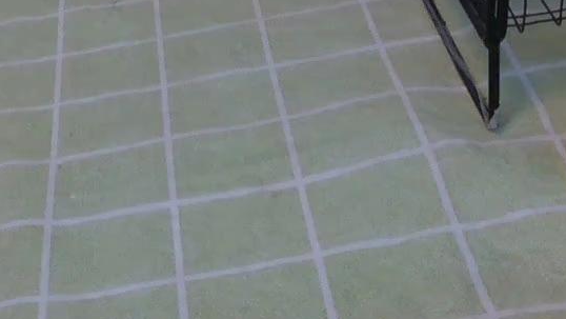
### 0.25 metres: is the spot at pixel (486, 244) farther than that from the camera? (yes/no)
Yes

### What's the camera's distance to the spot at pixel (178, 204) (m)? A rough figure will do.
0.35 metres

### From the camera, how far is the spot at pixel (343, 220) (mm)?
342 millimetres

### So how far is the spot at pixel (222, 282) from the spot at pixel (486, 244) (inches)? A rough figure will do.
4 inches

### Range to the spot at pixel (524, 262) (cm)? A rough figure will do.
32 centimetres

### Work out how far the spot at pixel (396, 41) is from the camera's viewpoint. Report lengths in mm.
427 millimetres

